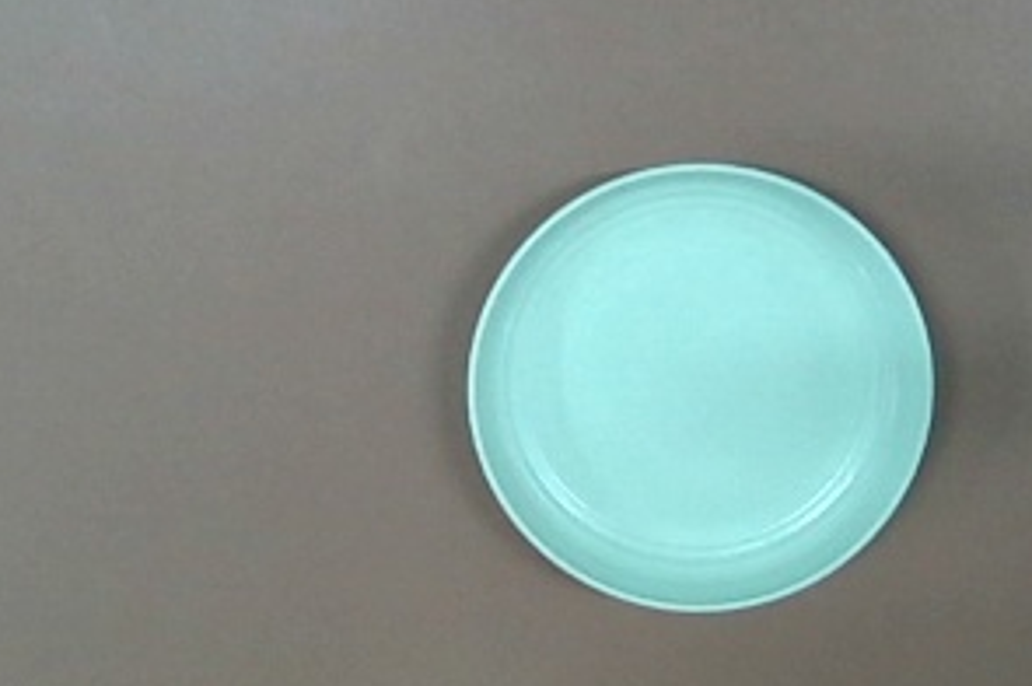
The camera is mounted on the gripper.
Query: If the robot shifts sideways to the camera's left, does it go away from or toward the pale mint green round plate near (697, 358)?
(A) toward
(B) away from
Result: B
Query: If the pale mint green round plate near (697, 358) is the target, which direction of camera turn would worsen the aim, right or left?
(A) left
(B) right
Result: A
